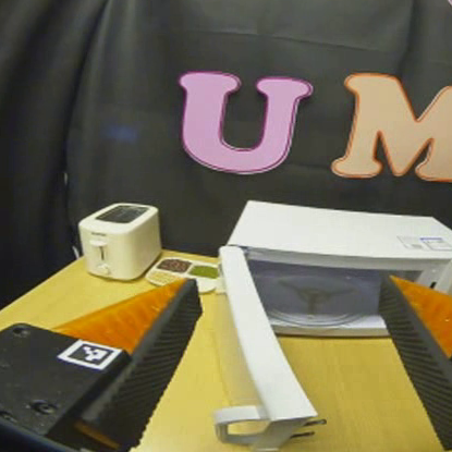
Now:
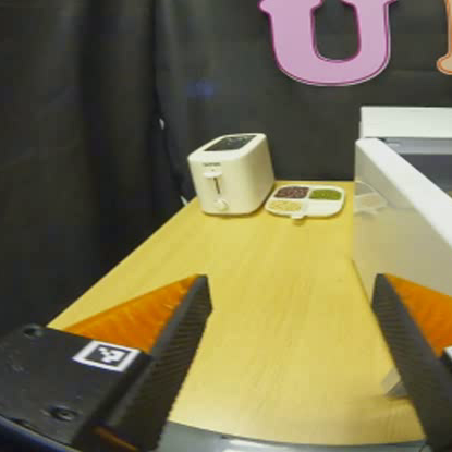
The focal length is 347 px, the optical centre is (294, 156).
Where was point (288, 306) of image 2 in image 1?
hidden
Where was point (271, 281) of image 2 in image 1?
hidden
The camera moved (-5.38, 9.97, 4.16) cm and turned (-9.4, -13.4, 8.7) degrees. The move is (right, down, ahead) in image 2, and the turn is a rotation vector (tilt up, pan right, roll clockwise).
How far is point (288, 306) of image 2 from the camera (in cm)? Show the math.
Match in image 1: hidden, so can't triangulate
Estimated depth ≈ 43.7 cm
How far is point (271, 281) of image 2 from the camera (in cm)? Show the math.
Match in image 1: hidden, so can't triangulate
Estimated depth ≈ 50.1 cm
